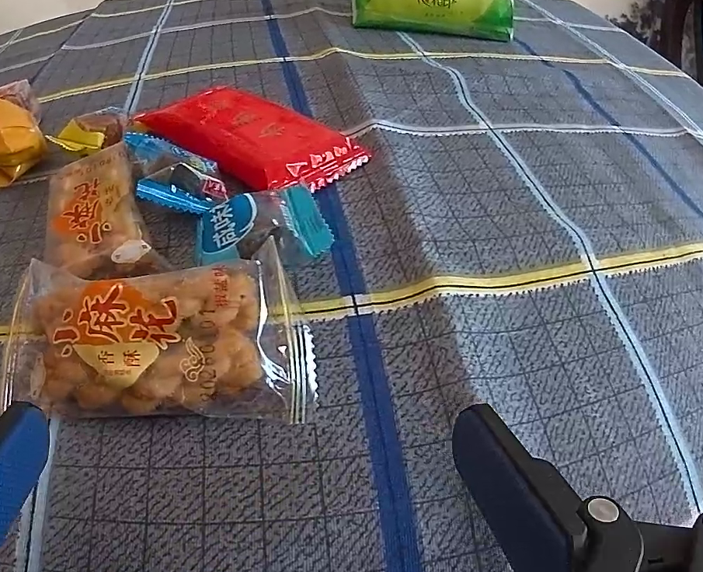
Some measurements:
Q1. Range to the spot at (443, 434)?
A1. The camera is 137 millimeters from the spot at (443, 434).

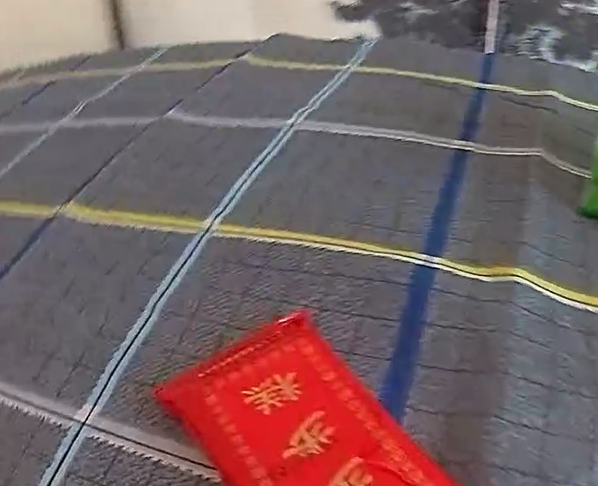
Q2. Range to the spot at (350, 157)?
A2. The camera is 299 millimeters from the spot at (350, 157).

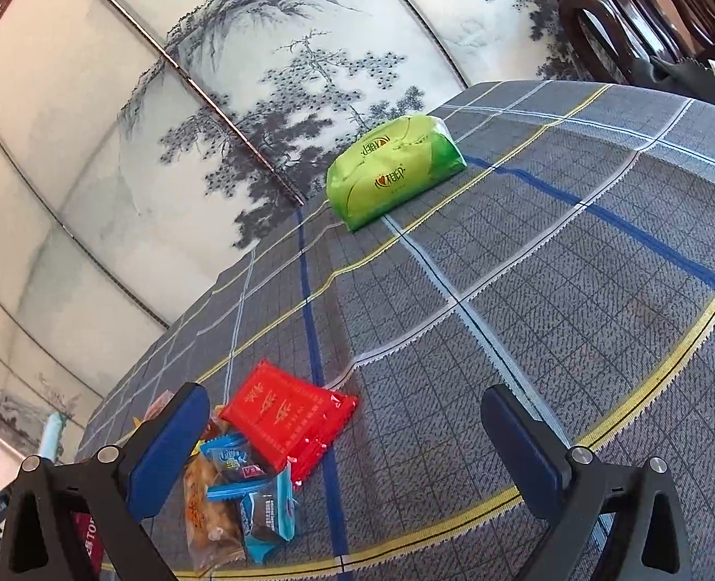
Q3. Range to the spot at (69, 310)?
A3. The camera is 671 millimeters from the spot at (69, 310).

